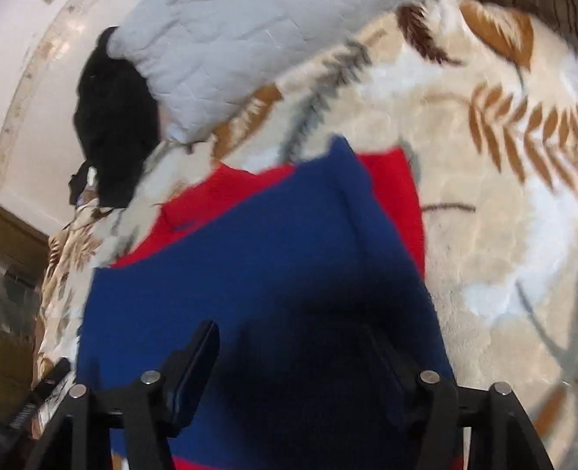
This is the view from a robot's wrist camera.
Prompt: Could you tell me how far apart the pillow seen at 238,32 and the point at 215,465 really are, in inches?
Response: about 18.6 in

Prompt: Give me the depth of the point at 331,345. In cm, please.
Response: about 13.4 cm

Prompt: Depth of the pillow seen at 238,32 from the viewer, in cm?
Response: about 29.9 cm

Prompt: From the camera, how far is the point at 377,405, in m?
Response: about 0.105 m

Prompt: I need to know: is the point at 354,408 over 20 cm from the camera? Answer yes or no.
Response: no

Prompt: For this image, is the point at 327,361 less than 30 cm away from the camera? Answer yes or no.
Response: yes

